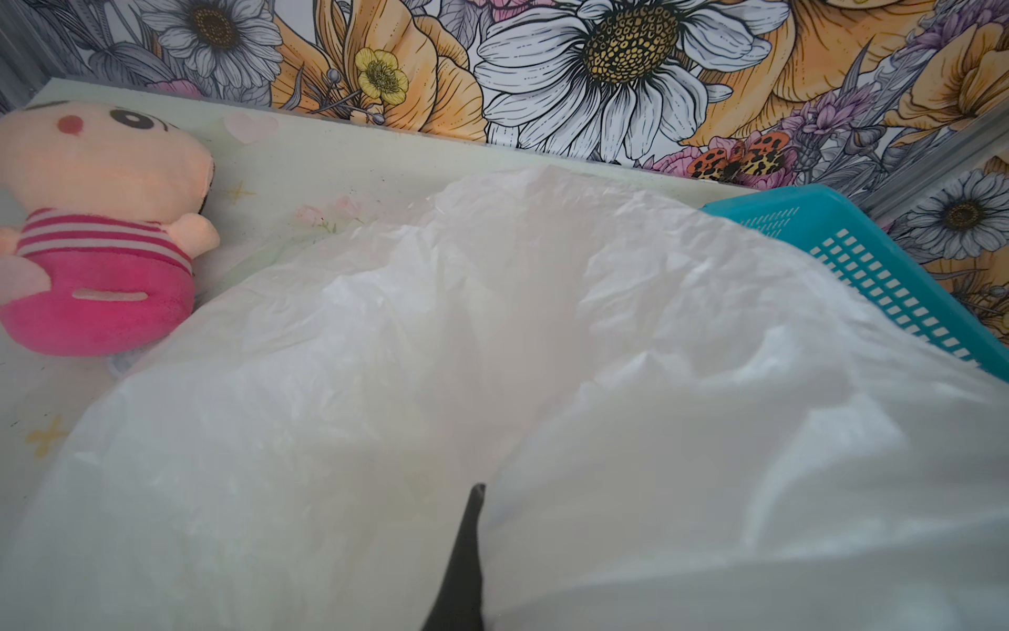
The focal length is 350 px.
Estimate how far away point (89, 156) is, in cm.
23.1
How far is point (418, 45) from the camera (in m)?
0.393
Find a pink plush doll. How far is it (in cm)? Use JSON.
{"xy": [106, 176], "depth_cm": 23.5}
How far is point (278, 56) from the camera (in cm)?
39.1
